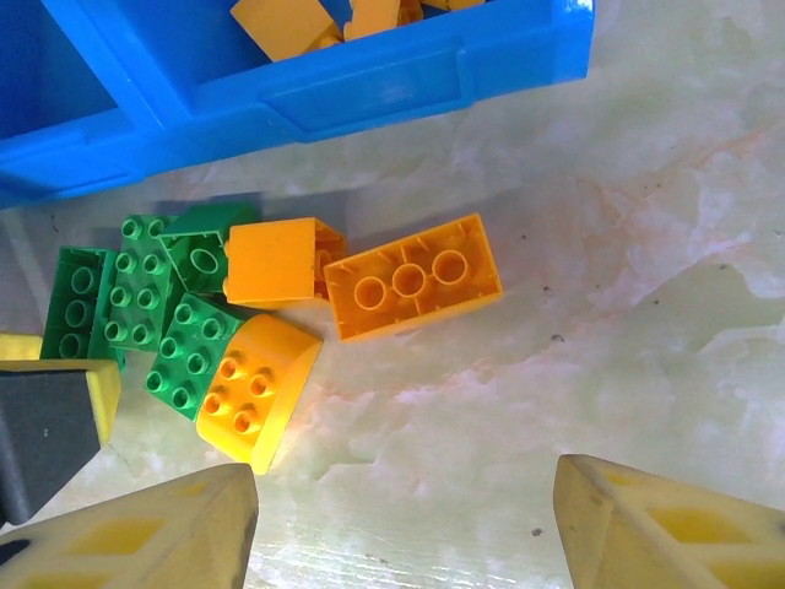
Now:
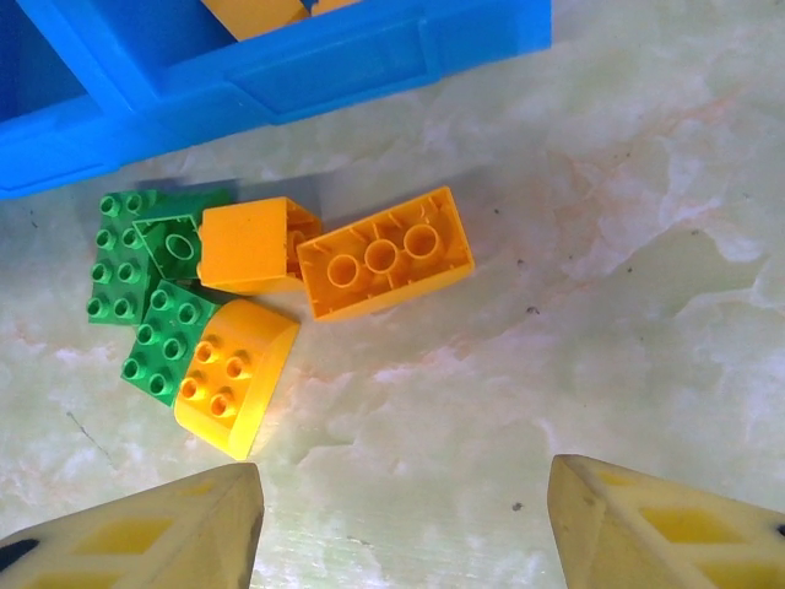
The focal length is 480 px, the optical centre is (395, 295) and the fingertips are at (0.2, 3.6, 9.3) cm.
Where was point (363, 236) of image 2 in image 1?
[390, 258]
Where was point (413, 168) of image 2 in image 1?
[441, 189]
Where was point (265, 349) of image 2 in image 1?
[289, 366]
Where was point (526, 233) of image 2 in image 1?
[553, 261]
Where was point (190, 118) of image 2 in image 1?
[220, 135]
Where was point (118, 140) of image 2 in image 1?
[146, 153]
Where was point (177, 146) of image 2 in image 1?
[203, 159]
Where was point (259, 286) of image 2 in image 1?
[284, 303]
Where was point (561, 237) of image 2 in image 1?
[588, 266]
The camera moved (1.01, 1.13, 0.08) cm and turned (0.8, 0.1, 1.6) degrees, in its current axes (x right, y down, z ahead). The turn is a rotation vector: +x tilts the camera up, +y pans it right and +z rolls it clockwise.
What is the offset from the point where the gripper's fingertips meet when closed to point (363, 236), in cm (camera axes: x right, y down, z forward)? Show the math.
In image 1: (390, 258)
Lens distortion: small
Without the rotation = (390, 258) rotated by (-0.8, -0.1, -1.6) degrees = (388, 265)
Shift in y = 265 - 236 = 29 px
Pixels from centre = 265 - 295 = -30 px
Depth = (focal length × move down - pixels from centre × move ahead) / shift = (480 × 1.13 - (-30) × 0.08) / 29 = (542.4 - (-2.4)) / 29 = 544.8 / 29 = 18.8 cm
Right of the camera = (x - centre x) × depth / focal length = (363 - 395) × 18.8 / 480 = -1.3 cm
Down from the camera = (y - centre y) × depth / focal length = (236 - 295) × 18.8 / 480 = -2.3 cm
From the fingertips = (right, down, depth) - fingertips = (-1.3, -2.3, 18.8) - (0.2, 3.6, 9.3) = (-1.5, -5.9, 9.5) cm
If I closed now, would that point be between the fingertips? no
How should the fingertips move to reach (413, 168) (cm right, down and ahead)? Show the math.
In image 1: (441, 189)
Lens distortion: small
Without the rotation = (441, 189) rotated by (-0.8, -0.1, -1.6) degrees = (437, 195)
Shift in y = 195 - 168 = 27 px
Pixels from centre = 195 - 295 = -100 px
Depth = (focal length × move down - pixels from centre × move ahead) / shift = (480 × 1.13 - (-100) × 0.08) / 27 = (542.4 - (-8)) / 27 = 550.4 / 27 = 20.4 cm
Right of the camera = (x - centre x) × depth / focal length = (413 - 395) × 20.4 / 480 = 0.8 cm
Down from the camera = (y - centre y) × depth / focal length = (168 - 295) × 20.4 / 480 = -5.4 cm
From the fingertips = (right, down, depth) - fingertips = (0.8, -5.4, 20.4) - (0.2, 3.6, 9.3) = (0.6, -9.0, 11.1) cm
If I closed now, would that point be between the fingertips? no
